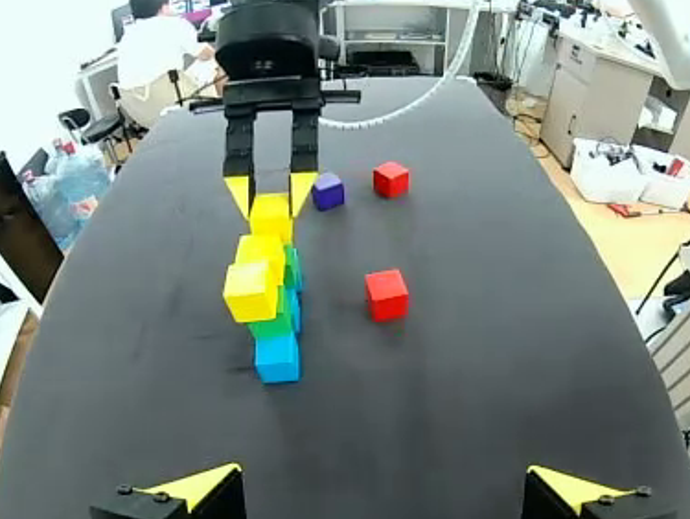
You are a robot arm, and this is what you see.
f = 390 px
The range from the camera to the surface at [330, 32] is 2.38 m.
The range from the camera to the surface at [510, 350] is 0.31 m.
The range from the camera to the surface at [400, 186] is 0.46 m.
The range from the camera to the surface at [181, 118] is 0.74 m.
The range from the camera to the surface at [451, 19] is 2.34 m.
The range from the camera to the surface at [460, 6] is 2.14 m.
